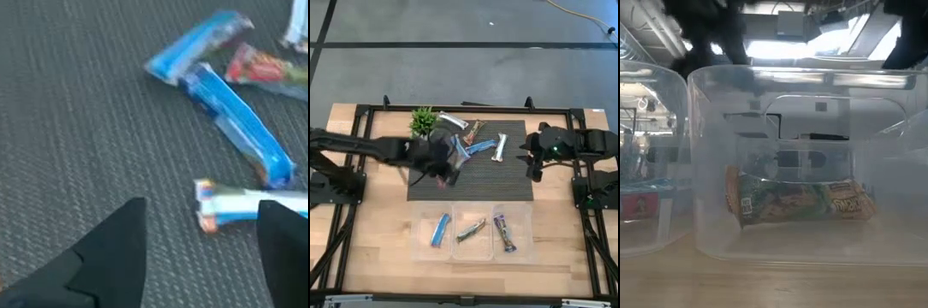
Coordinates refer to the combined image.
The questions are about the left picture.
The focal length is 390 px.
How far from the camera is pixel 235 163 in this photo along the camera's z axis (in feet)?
1.147

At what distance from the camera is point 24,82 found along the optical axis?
0.363 m

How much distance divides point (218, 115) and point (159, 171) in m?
0.075

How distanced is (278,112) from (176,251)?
0.549 feet

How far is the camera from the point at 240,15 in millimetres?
395

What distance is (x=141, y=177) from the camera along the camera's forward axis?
0.337 metres

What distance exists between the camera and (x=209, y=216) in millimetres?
313

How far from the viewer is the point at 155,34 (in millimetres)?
399

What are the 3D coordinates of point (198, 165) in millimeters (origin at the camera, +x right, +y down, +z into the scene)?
(39, 10, 346)

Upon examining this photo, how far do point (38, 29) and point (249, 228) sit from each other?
10.75 inches

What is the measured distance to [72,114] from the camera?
35.4cm

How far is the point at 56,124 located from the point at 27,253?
0.112m

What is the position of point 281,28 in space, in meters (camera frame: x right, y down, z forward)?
(0.137, -0.135, 0.418)

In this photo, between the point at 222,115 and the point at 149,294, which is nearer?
the point at 149,294

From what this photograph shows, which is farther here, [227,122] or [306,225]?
[227,122]

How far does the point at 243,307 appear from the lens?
0.302 m
